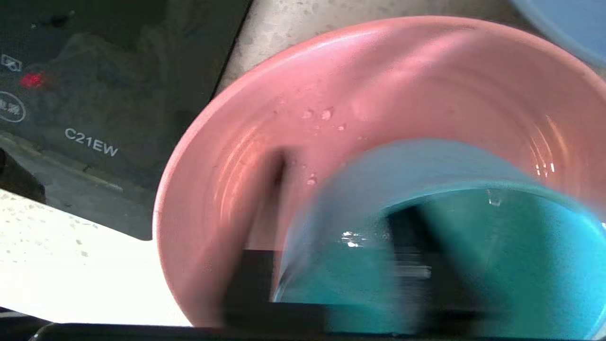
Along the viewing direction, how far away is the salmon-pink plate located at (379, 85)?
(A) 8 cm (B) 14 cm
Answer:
(B) 14 cm
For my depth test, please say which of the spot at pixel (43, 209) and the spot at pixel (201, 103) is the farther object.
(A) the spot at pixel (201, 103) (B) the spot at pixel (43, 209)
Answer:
(B) the spot at pixel (43, 209)
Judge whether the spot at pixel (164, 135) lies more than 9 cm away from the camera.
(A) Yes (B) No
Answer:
(A) Yes
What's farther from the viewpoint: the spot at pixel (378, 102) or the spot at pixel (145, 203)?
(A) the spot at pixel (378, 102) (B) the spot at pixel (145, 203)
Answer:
(B) the spot at pixel (145, 203)
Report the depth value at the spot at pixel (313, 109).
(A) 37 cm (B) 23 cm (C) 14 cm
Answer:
(C) 14 cm
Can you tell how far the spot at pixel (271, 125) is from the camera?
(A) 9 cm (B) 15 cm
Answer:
(B) 15 cm
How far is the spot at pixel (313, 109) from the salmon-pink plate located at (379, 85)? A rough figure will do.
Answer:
3 cm
